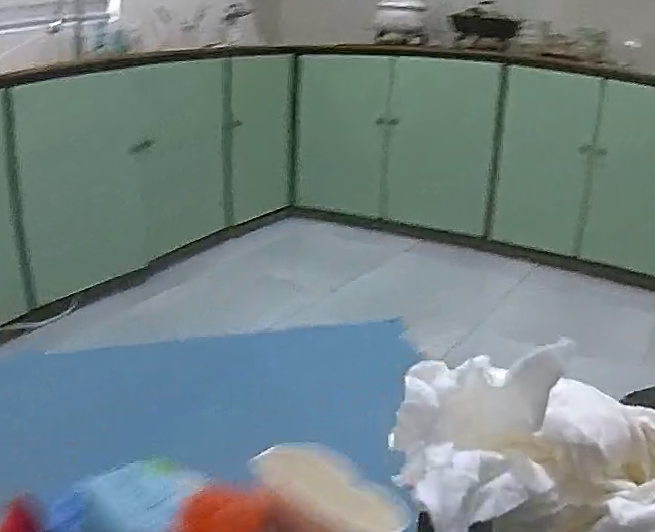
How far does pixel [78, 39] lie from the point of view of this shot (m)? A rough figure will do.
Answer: 2.18m
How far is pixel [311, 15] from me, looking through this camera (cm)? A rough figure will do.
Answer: 313cm
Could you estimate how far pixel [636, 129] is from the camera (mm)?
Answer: 1909mm
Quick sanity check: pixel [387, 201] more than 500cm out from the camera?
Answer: nope
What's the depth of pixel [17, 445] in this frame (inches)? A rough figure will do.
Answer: 16in
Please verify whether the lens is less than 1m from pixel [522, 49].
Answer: nope
